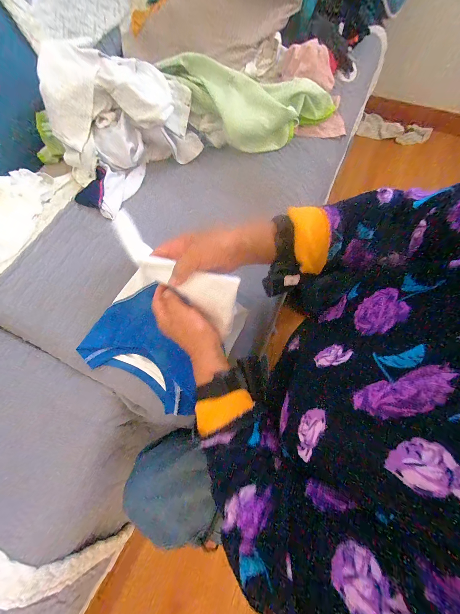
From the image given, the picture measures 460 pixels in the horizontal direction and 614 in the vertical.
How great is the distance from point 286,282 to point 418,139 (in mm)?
1416

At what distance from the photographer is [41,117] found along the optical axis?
52.6 centimetres

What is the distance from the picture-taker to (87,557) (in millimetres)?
429

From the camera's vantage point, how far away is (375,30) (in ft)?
2.453

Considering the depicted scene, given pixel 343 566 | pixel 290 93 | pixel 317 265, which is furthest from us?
pixel 290 93

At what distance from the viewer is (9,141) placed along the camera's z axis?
1.856 feet

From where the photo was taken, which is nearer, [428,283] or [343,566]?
[343,566]

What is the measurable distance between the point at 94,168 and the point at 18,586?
72.7 cm

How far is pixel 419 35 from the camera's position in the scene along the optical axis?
0.634 metres

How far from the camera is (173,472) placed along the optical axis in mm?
320

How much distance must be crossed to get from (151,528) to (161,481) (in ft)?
0.170

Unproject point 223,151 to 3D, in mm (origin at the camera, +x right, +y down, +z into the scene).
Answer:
(-15, -364, 545)

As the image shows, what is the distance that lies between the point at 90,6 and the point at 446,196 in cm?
96.0

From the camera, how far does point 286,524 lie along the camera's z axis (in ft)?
0.593

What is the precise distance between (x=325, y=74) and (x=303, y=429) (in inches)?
32.91

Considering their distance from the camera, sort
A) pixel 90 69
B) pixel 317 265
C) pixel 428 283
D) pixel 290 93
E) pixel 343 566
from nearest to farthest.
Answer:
pixel 343 566, pixel 428 283, pixel 317 265, pixel 90 69, pixel 290 93

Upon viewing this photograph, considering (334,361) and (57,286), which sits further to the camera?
(57,286)

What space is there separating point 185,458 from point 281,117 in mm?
694

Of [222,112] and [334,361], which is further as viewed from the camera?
[222,112]

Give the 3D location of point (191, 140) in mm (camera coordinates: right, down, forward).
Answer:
(-89, -385, 539)

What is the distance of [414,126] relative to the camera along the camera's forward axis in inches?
43.25

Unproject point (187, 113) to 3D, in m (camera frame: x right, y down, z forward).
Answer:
(-0.094, -0.434, 0.525)

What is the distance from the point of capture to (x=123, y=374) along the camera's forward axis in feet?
1.364
